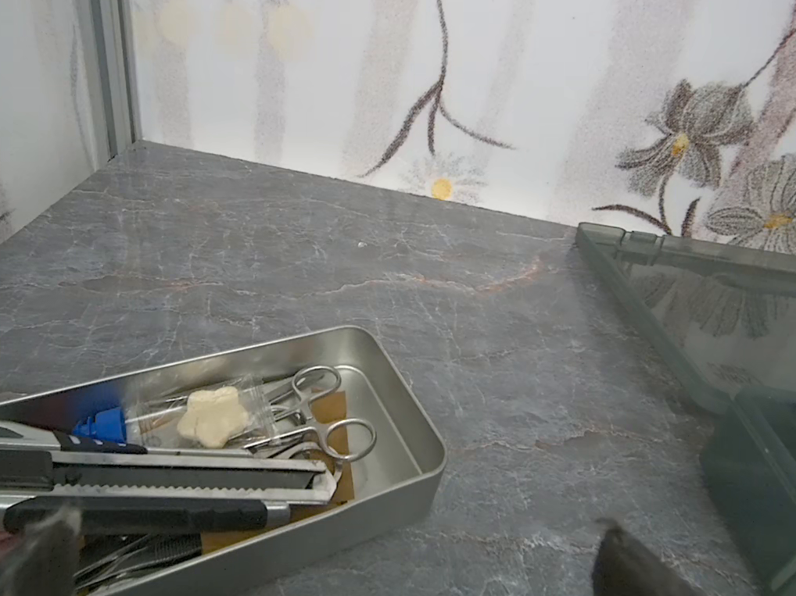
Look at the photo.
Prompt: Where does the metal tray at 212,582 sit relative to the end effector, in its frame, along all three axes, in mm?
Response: left: 39 / down: 89 / forward: 52

